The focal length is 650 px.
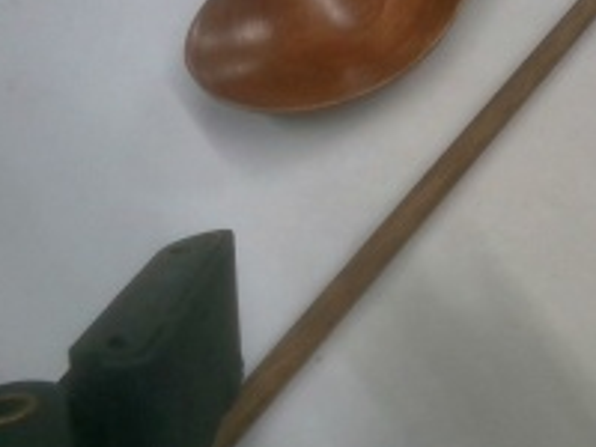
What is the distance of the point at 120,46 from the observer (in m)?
0.159

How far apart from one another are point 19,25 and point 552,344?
144 millimetres

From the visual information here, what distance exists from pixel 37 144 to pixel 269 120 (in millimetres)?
54

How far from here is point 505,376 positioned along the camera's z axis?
0.128m

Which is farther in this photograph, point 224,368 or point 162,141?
point 162,141

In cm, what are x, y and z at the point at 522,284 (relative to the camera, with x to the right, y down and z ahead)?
(4.7, 1.3, 13.1)

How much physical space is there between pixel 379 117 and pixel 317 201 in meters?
0.024

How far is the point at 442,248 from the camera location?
136 mm

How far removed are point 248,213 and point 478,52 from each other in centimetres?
6.3

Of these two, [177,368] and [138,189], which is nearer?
[177,368]

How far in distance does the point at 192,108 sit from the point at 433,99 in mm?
55

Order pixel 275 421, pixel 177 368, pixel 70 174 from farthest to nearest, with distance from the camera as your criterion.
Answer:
pixel 70 174
pixel 275 421
pixel 177 368

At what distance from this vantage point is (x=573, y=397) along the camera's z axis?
0.125 m

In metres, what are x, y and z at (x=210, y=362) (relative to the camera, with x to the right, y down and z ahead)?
(-0.011, 0.018, 0.084)

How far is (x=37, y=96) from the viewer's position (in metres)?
0.160

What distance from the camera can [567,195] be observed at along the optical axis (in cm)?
13.4

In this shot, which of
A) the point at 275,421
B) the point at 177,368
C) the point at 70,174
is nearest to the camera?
the point at 177,368

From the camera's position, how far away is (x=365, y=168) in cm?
14.3

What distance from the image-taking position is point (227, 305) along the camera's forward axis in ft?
0.302

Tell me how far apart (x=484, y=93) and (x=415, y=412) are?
7.1 cm

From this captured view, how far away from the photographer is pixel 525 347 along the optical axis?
0.129 m

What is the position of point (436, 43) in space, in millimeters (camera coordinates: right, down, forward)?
(30, -39, 138)

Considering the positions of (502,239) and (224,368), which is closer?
(224,368)
